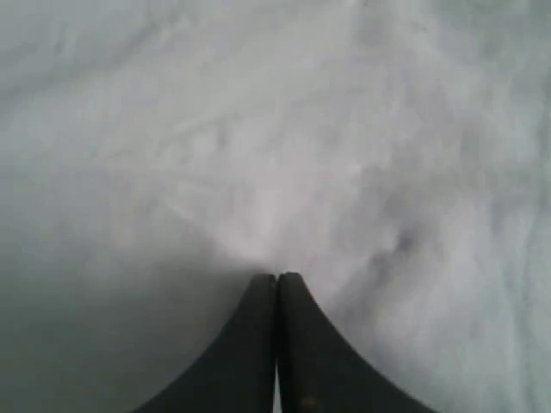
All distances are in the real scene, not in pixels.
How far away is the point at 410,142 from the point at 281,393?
3.23 inches

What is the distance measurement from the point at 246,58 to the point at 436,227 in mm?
81

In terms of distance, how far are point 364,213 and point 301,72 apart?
0.165 feet

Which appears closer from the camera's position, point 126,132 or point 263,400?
point 263,400

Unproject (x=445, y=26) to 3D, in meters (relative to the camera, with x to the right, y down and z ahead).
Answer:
(0.057, -0.054, 0.142)

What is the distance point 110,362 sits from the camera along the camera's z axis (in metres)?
0.119

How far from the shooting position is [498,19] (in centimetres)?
14.3

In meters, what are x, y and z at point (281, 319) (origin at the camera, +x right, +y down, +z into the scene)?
(0.002, 0.031, 0.100)

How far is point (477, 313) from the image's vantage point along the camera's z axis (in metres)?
0.124

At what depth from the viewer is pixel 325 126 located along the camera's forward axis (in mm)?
135

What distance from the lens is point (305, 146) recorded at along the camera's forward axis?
13.4 cm

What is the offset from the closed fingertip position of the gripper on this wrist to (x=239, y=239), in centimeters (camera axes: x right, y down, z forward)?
(-1.2, -1.9, 0.8)

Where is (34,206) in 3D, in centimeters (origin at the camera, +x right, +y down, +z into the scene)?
(-7.1, 0.5, 12.7)

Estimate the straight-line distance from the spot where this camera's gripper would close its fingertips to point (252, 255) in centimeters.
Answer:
1.8

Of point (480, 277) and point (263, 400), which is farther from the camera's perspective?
point (480, 277)

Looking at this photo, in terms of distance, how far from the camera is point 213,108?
0.137 metres

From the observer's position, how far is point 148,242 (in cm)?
12.7

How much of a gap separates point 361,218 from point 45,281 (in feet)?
0.309

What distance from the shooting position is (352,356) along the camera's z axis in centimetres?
7.7

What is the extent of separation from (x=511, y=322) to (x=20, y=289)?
0.141 metres

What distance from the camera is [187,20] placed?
142 mm

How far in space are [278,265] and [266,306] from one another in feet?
0.103

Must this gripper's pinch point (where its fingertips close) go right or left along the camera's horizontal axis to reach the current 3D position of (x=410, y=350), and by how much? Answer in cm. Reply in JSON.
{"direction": "right", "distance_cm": 3.7}
